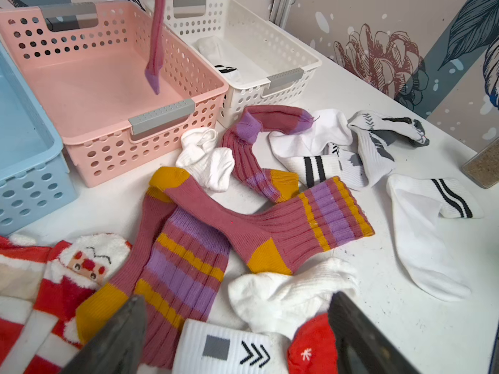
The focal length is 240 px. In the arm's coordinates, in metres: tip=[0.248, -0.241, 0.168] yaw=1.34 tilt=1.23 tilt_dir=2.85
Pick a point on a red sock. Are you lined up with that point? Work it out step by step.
Red sock: pixel (275, 184)
Spot straight below the gripper: (202, 358)
Error right in the image ≈ 0.081 m
Error up in the image ≈ 0.177 m
Image right, in the arm's axes = (cos(yaw), sin(yaw)) = (cos(1.34), sin(1.34)) = (0.229, 0.973)
Image up, in the arm's axes = (-sin(yaw), cos(yaw)) = (-0.973, 0.229)
Move = error right × image right + error up × image up = 0.081 × (0.229, 0.973) + 0.177 × (-0.973, 0.229) = (-0.154, 0.119) m
New position = tip + move = (0.248, -0.241) + (-0.154, 0.119) = (0.094, -0.122) m
Length of the move = √((-0.154)² + 0.119²) = 0.195 m
Lined up (within 0.02 m)? 0.195 ≥ 0.02, so no
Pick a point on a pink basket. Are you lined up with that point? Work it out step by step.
Pink basket: pixel (145, 125)
Spot straight below the gripper: (202, 358)
Error right in the image ≈ -0.084 m
Error up in the image ≈ 0.182 m
Image right, in the arm's axes = (cos(yaw), sin(yaw)) = (cos(1.34), sin(1.34)) = (0.229, 0.973)
Image up, in the arm's axes = (-sin(yaw), cos(yaw)) = (-0.973, 0.229)
Move = error right × image right + error up × image up = -0.084 × (0.229, 0.973) + 0.182 × (-0.973, 0.229) = (-0.196, -0.040) m
New position = tip + move = (0.248, -0.241) + (-0.196, -0.040) = (0.052, -0.281) m
Length of the move = √((-0.196)² + (-0.040)²) = 0.200 m
Lined up (within 0.02 m)? 0.200 ≥ 0.02, so no
